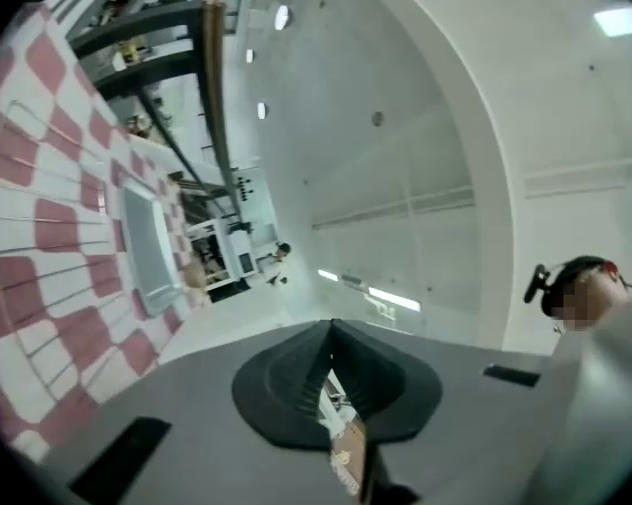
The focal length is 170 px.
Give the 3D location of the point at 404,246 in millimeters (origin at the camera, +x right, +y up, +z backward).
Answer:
(1621, 103, -2934)

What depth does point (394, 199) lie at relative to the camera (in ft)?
9.331

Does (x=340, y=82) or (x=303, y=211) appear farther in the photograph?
(x=303, y=211)

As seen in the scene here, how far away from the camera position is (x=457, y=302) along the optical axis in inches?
86.22

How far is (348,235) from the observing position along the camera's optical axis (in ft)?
14.890

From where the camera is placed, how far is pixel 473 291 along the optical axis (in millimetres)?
1907

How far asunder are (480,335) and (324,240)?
5274 mm

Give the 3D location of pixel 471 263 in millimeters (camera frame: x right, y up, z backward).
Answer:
(2128, -184, -1846)

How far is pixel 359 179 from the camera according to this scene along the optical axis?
347.8 cm

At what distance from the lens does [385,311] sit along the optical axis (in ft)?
9.830

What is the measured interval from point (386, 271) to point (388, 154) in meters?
2.392

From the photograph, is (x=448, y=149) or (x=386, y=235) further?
(x=386, y=235)

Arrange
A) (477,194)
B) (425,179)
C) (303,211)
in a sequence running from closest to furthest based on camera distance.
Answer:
(477,194) → (425,179) → (303,211)

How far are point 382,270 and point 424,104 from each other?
10.632 ft

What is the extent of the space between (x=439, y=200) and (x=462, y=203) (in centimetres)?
34.5

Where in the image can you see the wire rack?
(47,261)

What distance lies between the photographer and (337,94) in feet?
9.617

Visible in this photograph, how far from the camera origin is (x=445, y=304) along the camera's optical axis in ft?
7.920
